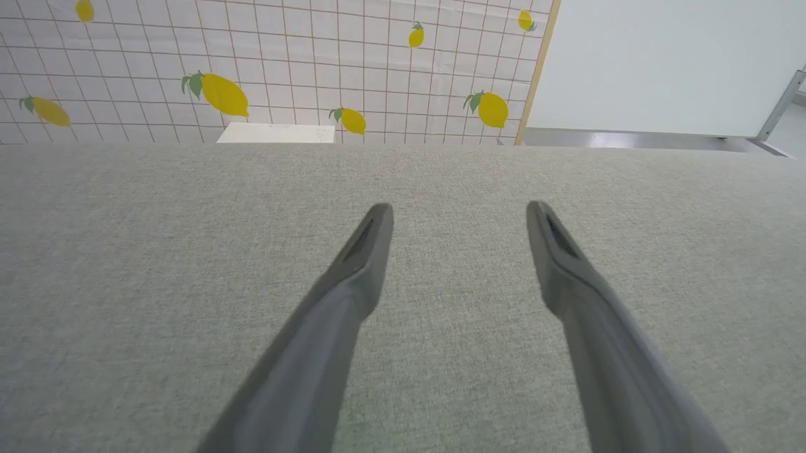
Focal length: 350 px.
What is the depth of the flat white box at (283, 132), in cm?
71.3
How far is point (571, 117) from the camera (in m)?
1.140
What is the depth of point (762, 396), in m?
0.151
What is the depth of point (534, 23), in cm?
75.8
